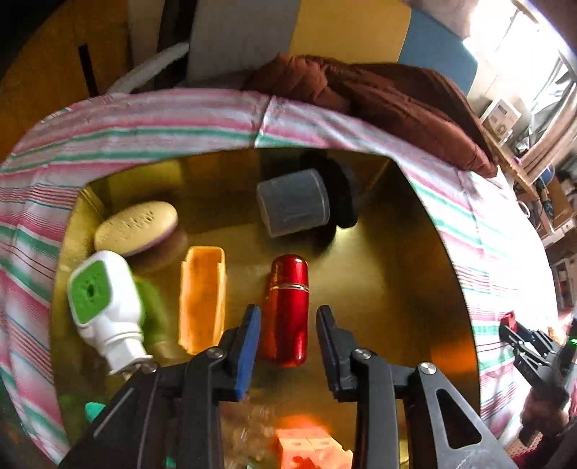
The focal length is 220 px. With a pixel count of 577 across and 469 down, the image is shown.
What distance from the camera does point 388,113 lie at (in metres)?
0.274

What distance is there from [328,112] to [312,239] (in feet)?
0.750

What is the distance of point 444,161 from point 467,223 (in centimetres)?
14.1

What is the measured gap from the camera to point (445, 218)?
24.4 cm

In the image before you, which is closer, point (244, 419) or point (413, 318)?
point (244, 419)

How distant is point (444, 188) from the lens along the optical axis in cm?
27.6

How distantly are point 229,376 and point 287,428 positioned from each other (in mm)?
98

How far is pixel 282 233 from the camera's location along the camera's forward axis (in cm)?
16.7

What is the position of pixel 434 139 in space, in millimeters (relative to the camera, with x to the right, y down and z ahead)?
(257, -195, 283)

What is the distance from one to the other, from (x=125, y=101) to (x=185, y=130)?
8.21 inches

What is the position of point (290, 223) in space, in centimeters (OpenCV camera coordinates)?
(0.3, -2.1, 16.1)

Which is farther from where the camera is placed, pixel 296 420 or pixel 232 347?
pixel 296 420

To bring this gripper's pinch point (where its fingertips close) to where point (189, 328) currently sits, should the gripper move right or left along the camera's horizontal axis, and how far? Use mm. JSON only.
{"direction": "left", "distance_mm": 57}

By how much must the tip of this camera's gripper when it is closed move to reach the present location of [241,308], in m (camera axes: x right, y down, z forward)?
(-0.032, 0.006, 0.022)

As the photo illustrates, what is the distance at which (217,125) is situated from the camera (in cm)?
23.3

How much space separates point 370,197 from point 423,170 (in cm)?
15.9

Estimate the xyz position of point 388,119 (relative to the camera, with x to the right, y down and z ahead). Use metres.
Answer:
(0.164, -0.213, 0.281)

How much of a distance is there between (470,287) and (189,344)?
1.008ft

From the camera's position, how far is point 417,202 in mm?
159

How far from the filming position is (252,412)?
0.124 meters

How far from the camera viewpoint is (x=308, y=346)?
0.149 metres

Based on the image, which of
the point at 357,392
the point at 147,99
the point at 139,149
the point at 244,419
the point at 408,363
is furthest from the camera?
the point at 147,99

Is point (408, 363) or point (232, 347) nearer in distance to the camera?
point (232, 347)

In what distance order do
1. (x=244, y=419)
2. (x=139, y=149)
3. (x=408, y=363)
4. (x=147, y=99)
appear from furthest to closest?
(x=147, y=99)
(x=139, y=149)
(x=408, y=363)
(x=244, y=419)

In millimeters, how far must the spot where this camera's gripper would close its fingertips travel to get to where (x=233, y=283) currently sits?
50

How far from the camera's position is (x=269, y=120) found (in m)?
0.249

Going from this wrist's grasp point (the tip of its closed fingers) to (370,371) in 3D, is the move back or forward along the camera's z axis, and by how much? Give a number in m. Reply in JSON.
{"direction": "back", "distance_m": 0.065}
